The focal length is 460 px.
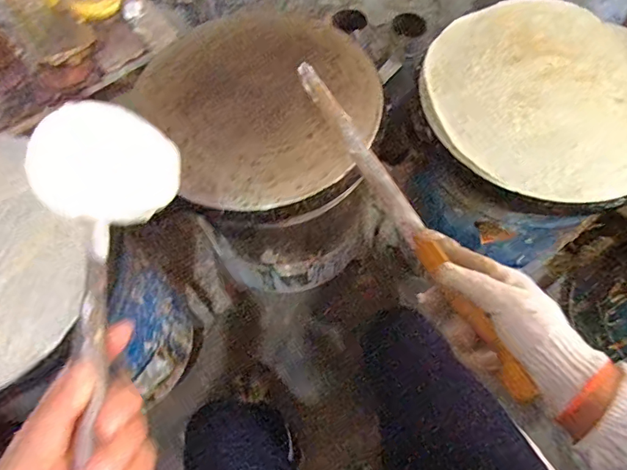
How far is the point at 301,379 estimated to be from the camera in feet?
3.988

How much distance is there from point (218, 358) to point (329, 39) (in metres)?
0.843

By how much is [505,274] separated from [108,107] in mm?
374

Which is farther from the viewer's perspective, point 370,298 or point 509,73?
point 370,298

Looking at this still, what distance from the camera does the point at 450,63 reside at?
2.407 ft

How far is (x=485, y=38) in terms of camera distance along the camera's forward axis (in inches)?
30.20

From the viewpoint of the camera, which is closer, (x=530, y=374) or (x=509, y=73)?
(x=530, y=374)

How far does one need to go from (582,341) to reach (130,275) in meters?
0.624

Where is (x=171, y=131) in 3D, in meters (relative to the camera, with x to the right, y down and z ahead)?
(-0.215, -0.158, 0.701)

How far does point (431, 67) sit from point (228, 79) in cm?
32.8

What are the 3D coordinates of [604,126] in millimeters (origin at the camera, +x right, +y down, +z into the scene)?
(439, -164, 686)

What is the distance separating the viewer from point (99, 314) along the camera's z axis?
0.299m

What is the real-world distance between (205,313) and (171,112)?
2.052 ft

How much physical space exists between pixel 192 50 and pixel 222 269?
1.510ft

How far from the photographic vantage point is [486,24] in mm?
783

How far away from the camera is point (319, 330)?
127.0 cm

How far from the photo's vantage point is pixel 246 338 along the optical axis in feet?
4.071

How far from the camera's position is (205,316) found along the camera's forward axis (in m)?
1.202

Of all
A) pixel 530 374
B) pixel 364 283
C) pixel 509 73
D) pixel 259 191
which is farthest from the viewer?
pixel 364 283

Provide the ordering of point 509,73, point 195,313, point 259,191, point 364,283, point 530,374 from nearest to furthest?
point 530,374
point 259,191
point 509,73
point 195,313
point 364,283

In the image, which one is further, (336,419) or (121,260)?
(336,419)

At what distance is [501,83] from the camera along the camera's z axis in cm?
72.0

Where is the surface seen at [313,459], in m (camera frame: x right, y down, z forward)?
(0.000, 0.542, 1.114)
